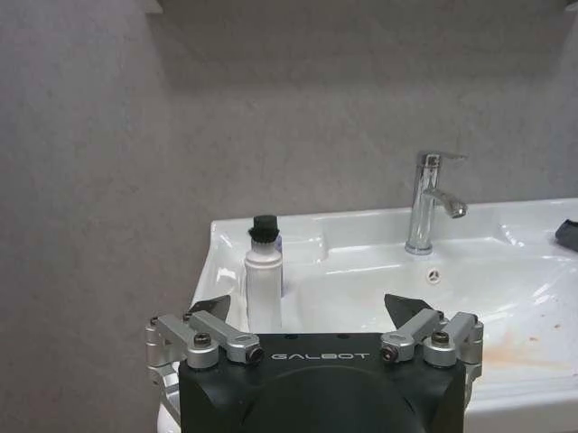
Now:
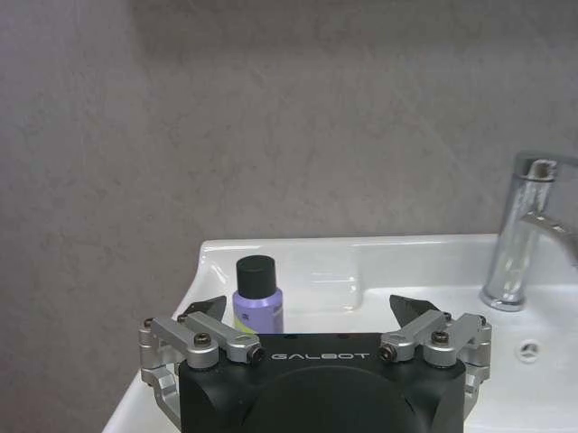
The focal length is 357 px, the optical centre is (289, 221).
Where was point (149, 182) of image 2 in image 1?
[171, 179]
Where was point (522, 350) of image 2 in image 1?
[429, 276]
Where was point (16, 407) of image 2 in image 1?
[52, 370]
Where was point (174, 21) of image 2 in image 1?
[192, 66]
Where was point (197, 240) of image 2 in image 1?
[206, 221]
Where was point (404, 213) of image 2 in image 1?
[352, 195]
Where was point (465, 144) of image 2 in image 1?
[389, 147]
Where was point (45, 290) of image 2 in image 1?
[84, 267]
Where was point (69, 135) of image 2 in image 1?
[111, 146]
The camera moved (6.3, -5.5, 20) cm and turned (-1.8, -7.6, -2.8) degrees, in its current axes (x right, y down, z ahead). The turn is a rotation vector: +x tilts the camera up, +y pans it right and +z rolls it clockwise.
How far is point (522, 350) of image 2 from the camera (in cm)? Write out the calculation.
Match in image 1: (429, 276)
Lens distortion: small
Corrected for the turn = (429, 276) rotated by (1.8, 7.6, 2.8) degrees = (483, 276)
Shift in y = 276 - 350 = -74 px
Pixels from centre = 276 - 221 = 55 px
Depth = (focal length * move down - pixels from centre * move ahead) / shift = (357 * (-5.5) - 55 * 20) / (-74) = (-1963.5 - 1100) / (-74) = -3063.5 / (-74) = 41.4 cm
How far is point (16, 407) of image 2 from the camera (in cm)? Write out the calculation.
Match in image 1: (52, 370)
Lens distortion: small
Corrected for the turn = (52, 370) rotated by (1.8, 7.6, 2.8) degrees = (111, 337)
Shift in x = 111 - 16 = 95 px
Pixels from centre = 111 - 289 = -178 px
Depth = (focal length * move right - pixels from centre * move ahead) / shift = (357 * 6.3 - (-178) * 20) / 95 = (2249.1 - (-3560)) / 95 = 5809.1 / 95 = 61.1 cm
